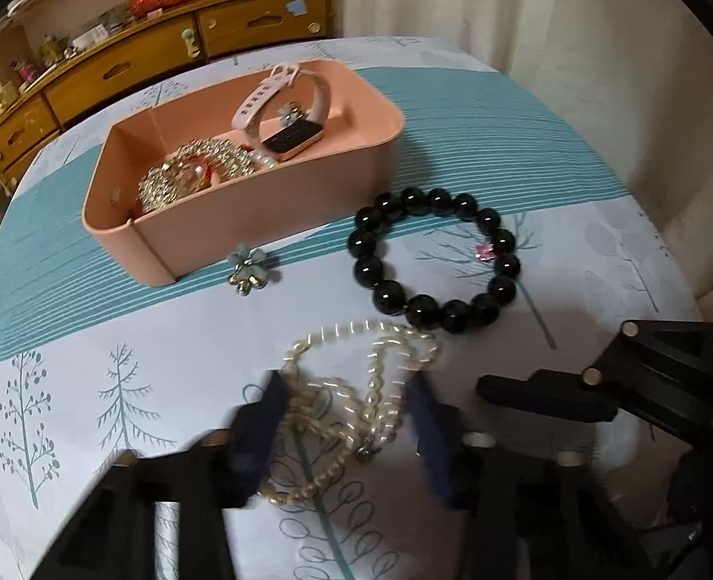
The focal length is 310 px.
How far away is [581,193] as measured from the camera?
195 millimetres

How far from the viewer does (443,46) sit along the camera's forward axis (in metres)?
0.346

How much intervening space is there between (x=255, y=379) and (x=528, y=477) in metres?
0.108

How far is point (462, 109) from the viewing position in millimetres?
239

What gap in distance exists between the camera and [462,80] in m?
0.277

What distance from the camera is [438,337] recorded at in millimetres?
136

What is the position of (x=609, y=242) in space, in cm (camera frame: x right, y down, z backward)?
(18.6, -3.7, -17.3)

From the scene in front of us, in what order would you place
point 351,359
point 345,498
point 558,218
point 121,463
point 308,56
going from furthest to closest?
point 308,56 → point 558,218 → point 351,359 → point 345,498 → point 121,463

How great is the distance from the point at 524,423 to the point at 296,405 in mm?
101

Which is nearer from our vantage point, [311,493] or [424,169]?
[311,493]

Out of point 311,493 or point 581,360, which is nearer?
point 311,493

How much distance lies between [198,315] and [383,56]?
353 millimetres

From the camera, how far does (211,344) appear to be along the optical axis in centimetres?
13.0

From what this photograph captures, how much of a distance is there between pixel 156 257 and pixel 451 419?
0.462ft

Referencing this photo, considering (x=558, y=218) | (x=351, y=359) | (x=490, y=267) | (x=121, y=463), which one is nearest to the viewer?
(x=121, y=463)

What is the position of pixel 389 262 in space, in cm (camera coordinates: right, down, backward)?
(1.6, -1.4, -15.4)

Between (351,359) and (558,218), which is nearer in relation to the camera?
(351,359)

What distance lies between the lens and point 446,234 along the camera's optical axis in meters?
0.164

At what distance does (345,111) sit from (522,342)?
0.194 metres

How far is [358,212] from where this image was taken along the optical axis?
154 millimetres

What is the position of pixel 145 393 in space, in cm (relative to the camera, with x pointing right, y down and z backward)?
(-9.8, 4.8, -11.6)

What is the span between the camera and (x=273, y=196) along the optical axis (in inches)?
5.21

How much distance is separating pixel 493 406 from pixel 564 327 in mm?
63
